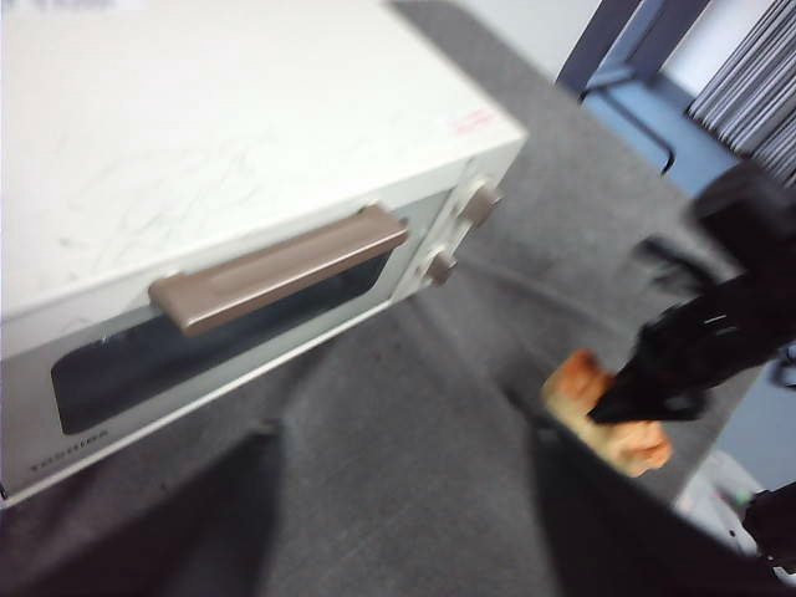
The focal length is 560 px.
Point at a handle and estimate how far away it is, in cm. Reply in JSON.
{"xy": [280, 268], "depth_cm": 26.6}
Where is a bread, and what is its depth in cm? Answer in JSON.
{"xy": [632, 444], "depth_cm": 45.7}
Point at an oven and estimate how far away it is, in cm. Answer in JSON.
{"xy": [223, 161], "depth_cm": 27.7}
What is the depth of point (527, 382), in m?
0.537
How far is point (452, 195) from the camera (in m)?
0.391
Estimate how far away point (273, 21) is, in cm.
37.2
